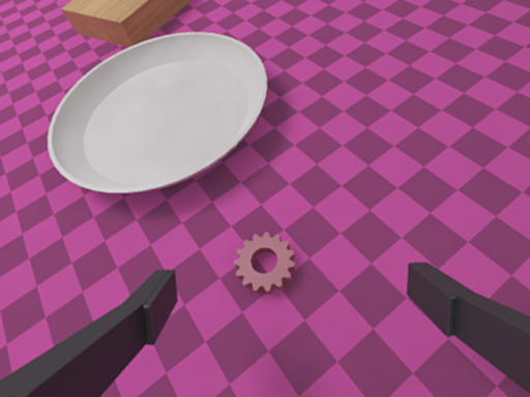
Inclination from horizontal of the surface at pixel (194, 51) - 43°
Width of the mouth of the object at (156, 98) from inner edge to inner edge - 165mm
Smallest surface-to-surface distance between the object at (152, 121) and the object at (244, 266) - 53mm
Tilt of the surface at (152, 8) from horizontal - 90°
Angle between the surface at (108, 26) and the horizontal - 90°
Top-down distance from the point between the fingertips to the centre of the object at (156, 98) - 181mm
